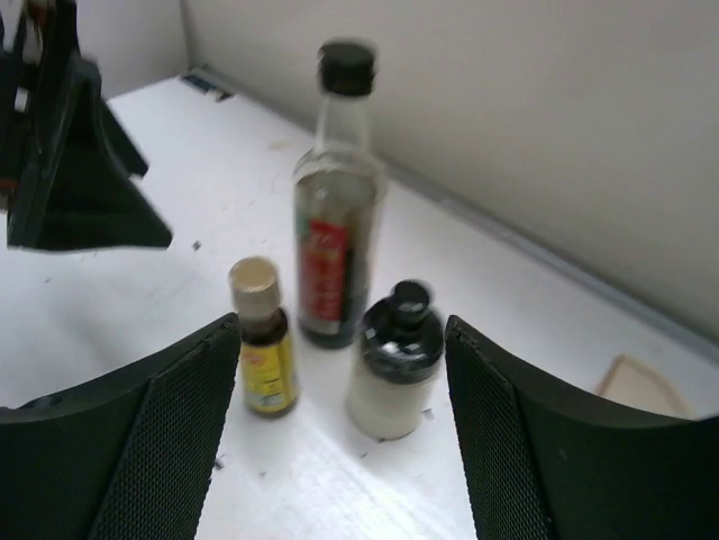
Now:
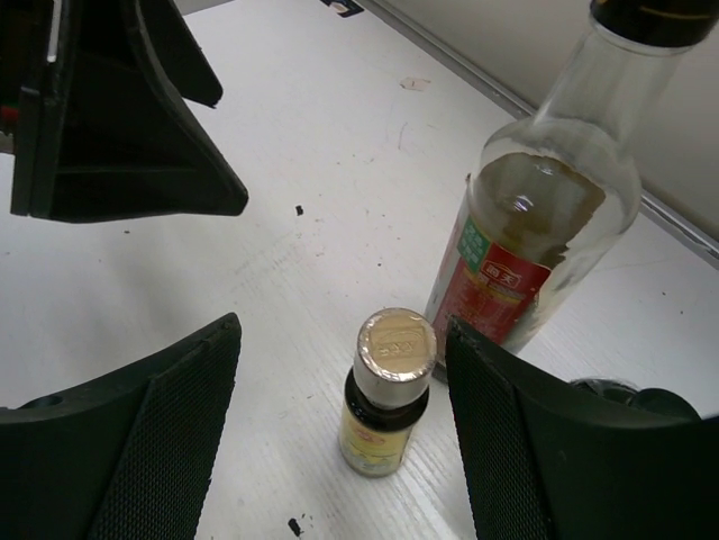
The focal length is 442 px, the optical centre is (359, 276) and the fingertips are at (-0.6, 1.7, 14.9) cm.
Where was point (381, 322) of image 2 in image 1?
[242, 265]
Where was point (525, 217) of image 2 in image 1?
[327, 200]
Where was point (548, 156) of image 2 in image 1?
[330, 164]
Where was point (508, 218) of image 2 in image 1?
[319, 204]
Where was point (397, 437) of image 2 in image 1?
[271, 352]
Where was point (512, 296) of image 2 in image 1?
[335, 252]
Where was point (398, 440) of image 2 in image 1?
[274, 358]
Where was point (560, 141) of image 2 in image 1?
[332, 154]
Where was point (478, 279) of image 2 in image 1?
[311, 248]
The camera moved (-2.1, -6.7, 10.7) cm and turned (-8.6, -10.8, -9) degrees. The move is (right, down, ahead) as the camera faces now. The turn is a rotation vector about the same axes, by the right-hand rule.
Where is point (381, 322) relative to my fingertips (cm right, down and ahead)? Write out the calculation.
In image 1: (242, 265)
Lens distortion: small
Without the rotation = (242, 265) rotated by (8.6, 10.8, 9) degrees = (335, 188)
Disparity in y = 188 - 322 = -134 px
Pixels from centre = 188 - 276 = -88 px
Depth = (focal length * move down - pixels from centre * move ahead) / disparity = (442 * (-6.7) - (-88) * 10.7) / (-134) = (-2961.4 - (-941.6)) / (-134) = -2019.8 / (-134) = 15.1 cm
Right of the camera = (x - centre x) * depth / focal length = (381 - 359) * 15.1 / 442 = 0.8 cm
Down from the camera = (y - centre y) * depth / focal length = (322 - 276) * 15.1 / 442 = 1.6 cm
Offset = (right, down, depth) - fingertips = (0.8, 1.6, 15.1) - (-0.6, 1.7, 14.9) = (1.4, -0.1, 0.2) cm
Would closing now pinch that exact spot? yes
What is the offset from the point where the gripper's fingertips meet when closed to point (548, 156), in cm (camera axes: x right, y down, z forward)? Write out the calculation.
In image 1: (330, 164)
Lens distortion: small
Without the rotation = (330, 164) rotated by (8.6, 10.8, 9) degrees = (439, 92)
Disparity in x = 439 - 548 = -109 px
Pixels from centre = 439 - 359 = 80 px
Depth = (focal length * move right - pixels from centre * move ahead) / disparity = (442 * (-2.1) - 80 * 10.7) / (-109) = (-928.2 - 856) / (-109) = -1784.2 / (-109) = 16.4 cm
Right of the camera = (x - centre x) * depth / focal length = (548 - 359) * 16.4 / 442 = 7.0 cm
Down from the camera = (y - centre y) * depth / focal length = (156 - 276) * 16.4 / 442 = -4.5 cm
Offset = (right, down, depth) - fingertips = (7.0, -4.5, 16.4) - (-0.6, 1.7, 14.9) = (7.6, -6.2, 1.5) cm
Would closing now pinch that exact spot? no
